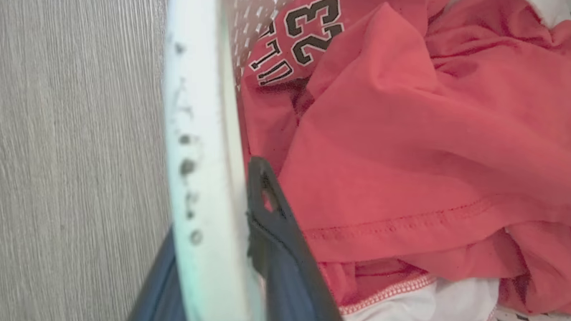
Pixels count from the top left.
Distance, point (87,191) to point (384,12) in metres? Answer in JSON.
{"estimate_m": 0.334}
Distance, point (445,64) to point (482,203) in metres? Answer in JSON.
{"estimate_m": 0.072}
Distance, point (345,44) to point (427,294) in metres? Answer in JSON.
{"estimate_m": 0.128}
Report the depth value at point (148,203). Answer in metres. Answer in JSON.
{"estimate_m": 0.363}
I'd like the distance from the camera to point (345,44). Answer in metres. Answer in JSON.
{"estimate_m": 0.168}
